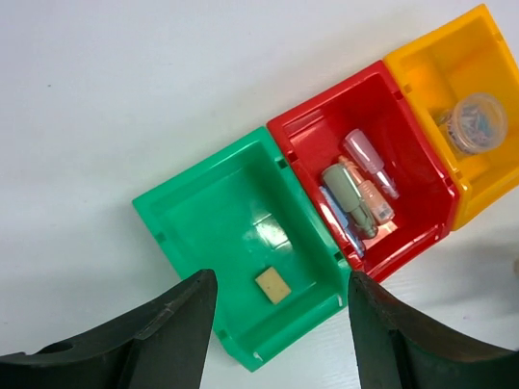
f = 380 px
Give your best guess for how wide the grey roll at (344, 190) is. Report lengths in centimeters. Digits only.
2.3
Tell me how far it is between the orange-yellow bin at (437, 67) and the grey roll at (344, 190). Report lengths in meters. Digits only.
0.182
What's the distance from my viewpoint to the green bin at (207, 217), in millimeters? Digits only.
362
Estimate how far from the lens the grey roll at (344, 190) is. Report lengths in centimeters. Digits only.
37.0
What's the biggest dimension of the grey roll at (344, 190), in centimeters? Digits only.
8.2
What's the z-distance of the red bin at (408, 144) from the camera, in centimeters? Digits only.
34.1
